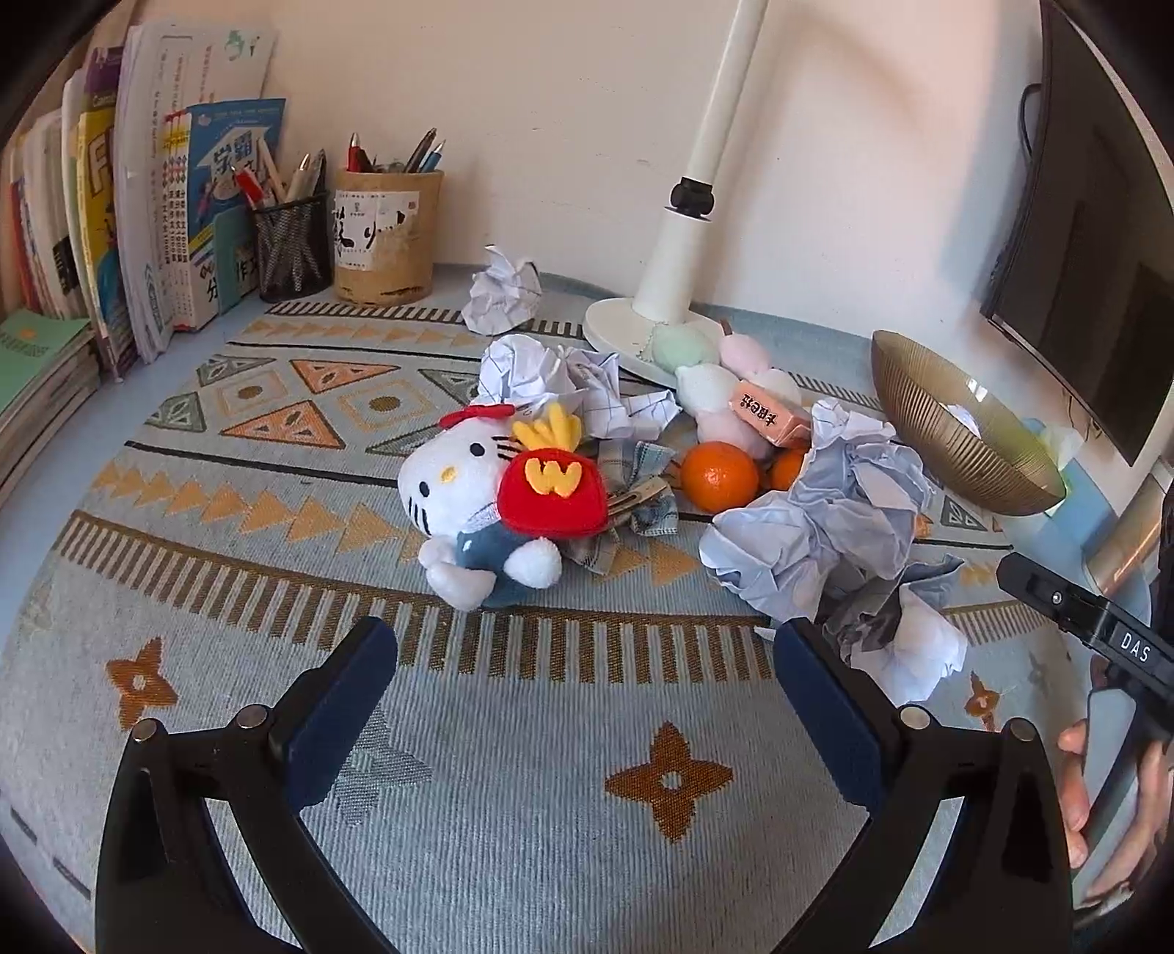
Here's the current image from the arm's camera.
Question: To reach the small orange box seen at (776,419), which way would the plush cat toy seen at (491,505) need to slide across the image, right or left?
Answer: right

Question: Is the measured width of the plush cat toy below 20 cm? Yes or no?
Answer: yes

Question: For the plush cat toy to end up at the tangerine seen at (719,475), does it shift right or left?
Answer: right

